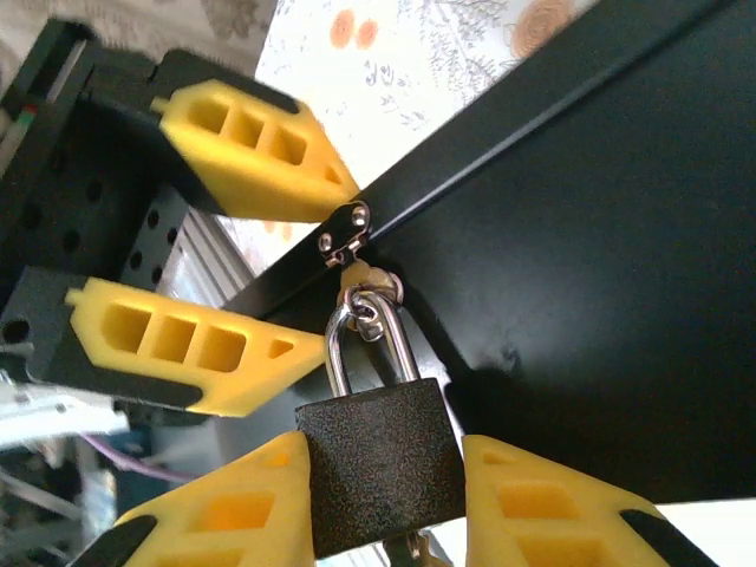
More than 0.48in wide: is that true of the padlock at pixel column 386, row 471?
Yes.
How long is the padlock at pixel column 386, row 471 from one end to the other, in inches? Round it. Tell me briefly.
The estimated length of the padlock at pixel column 386, row 471 is 2in.
